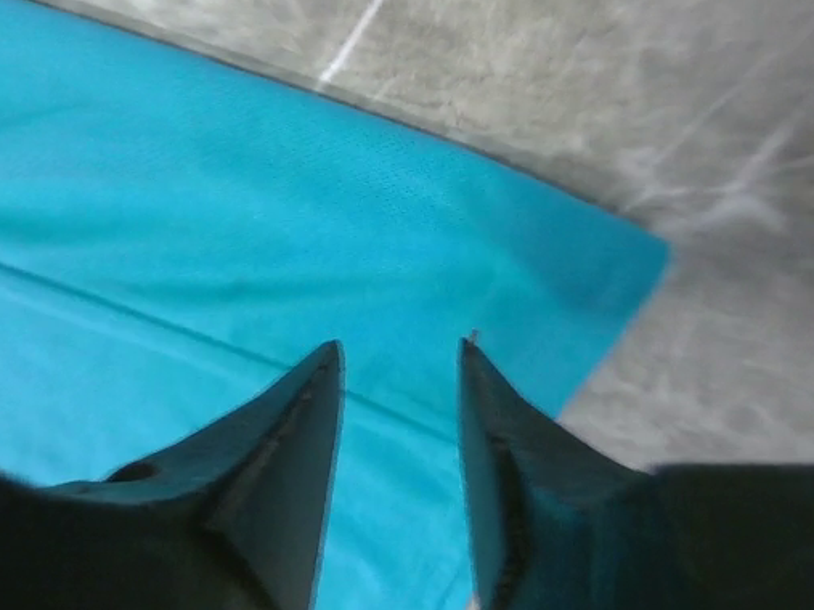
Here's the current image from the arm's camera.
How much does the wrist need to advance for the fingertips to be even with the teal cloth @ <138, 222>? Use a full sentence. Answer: Projected onto the approach axis, the distance from the fingertips to the teal cloth @ <138, 222> comes to 67 mm.
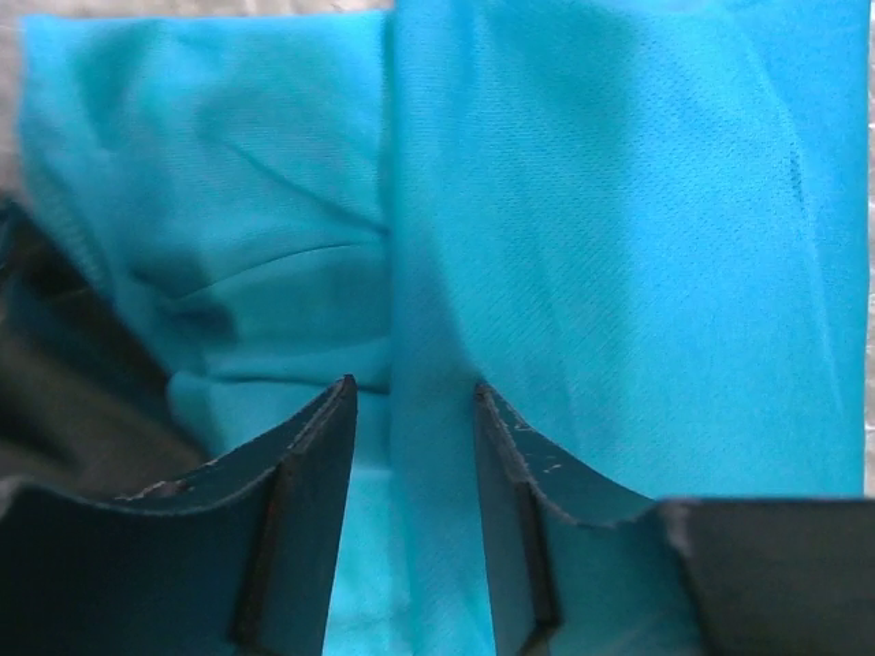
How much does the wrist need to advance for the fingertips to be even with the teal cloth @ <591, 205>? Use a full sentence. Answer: Projected onto the approach axis, the distance from the fingertips to the teal cloth @ <591, 205> comes to 41 mm.
